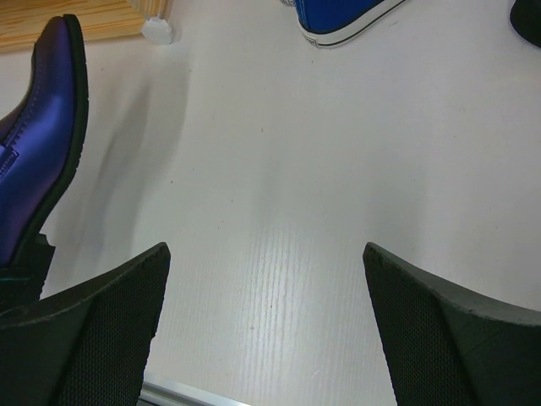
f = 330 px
(1) Along the approach axis, how far is the purple shoe at <42, 134> ahead of the jaws?
[A] 15.0 cm
[B] 1.5 cm
[C] 3.3 cm
[D] 7.0 cm
Solution: [A]
(2) I need to center on the blue sneaker at <331, 23>. Shift left or right?
[A] left
[B] right
Solution: [B]
(3) The purple shoe at <42, 134> is to the right of the end effector, true?
[A] Yes
[B] No
Solution: [B]
(4) How far does the camera sit from the blue sneaker at <331, 23>?
[A] 30.9 cm
[B] 61.2 cm
Solution: [A]
